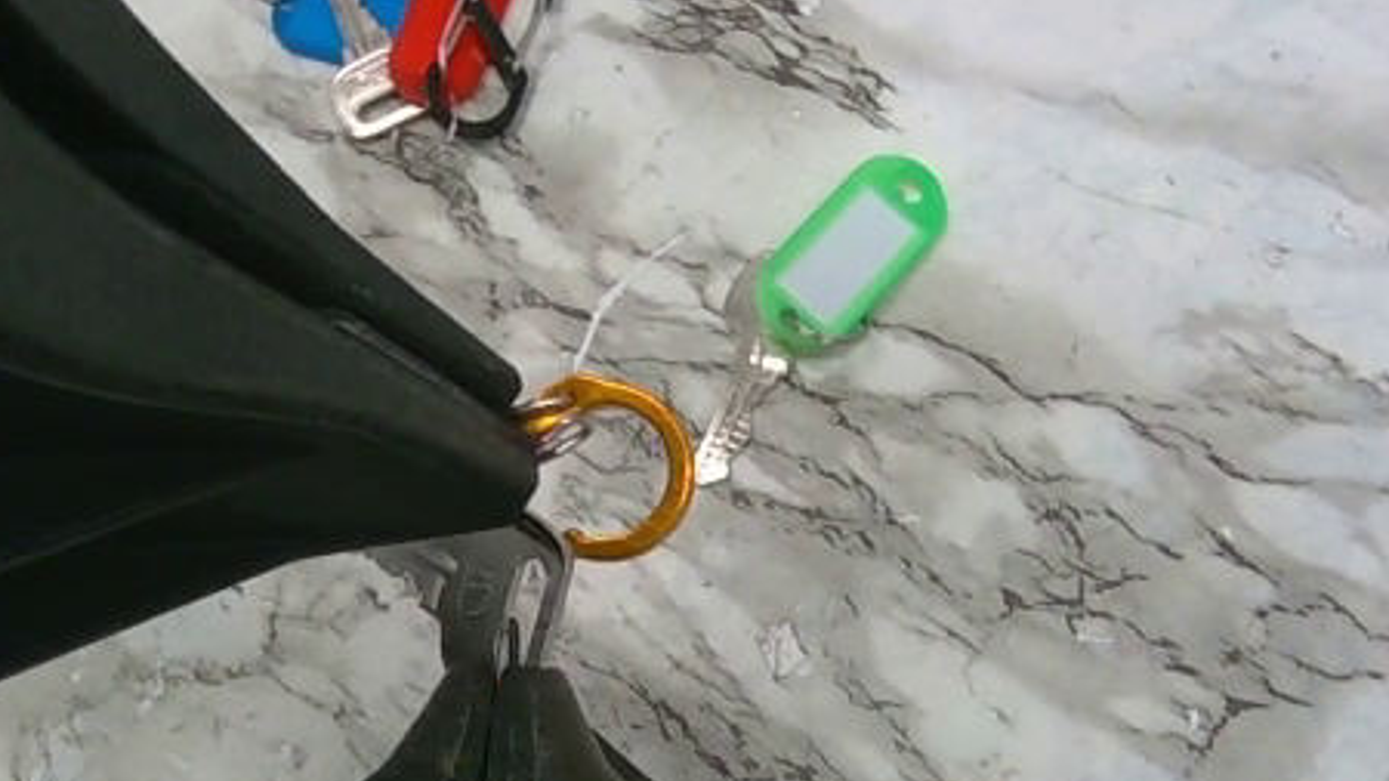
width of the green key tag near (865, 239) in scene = 2.3 centimeters
